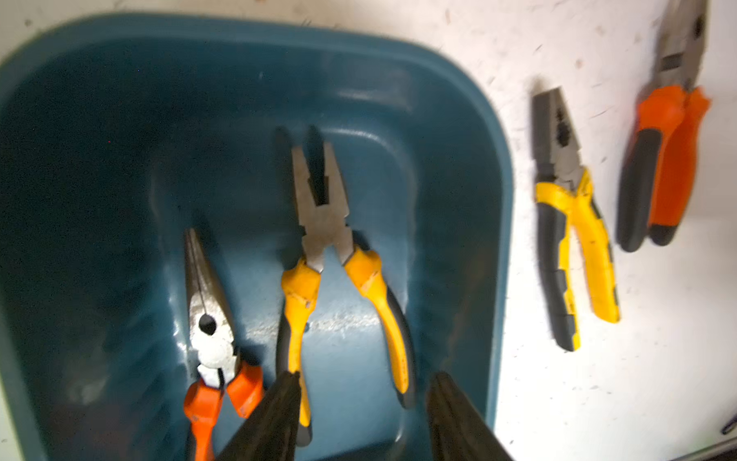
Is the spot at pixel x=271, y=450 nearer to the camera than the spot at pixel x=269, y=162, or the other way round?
The spot at pixel x=271, y=450
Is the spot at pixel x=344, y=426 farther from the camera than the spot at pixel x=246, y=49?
Yes
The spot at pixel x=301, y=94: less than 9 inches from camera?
Yes
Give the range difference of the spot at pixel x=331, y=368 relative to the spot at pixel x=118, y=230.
2.3 inches
